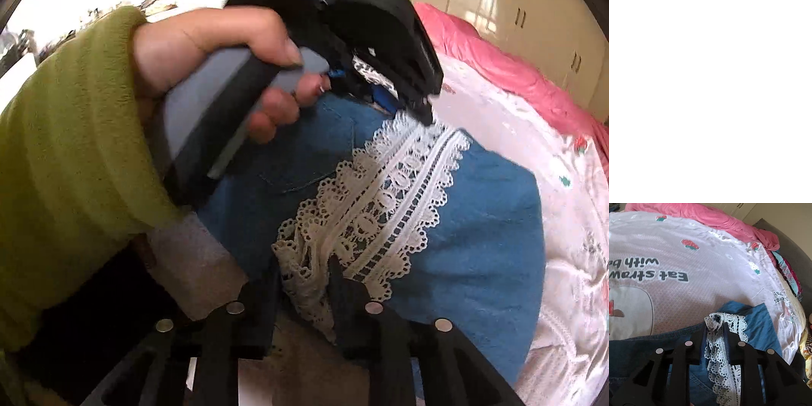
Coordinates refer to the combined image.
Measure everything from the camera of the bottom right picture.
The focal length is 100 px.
Question: How far do you reckon the strawberry-print bedspread near <683, 265> is from the surface at <660, 305>, in cm?
Answer: ~10.2 cm.

Question: does the strawberry-print bedspread near <683, 265> sit closer to the lens than the surface at <642, 349> does
True or false?
Answer: False.

Question: Which is the far one, the surface at <733, 232> or the surface at <681, 327>?
Answer: The surface at <733, 232>.

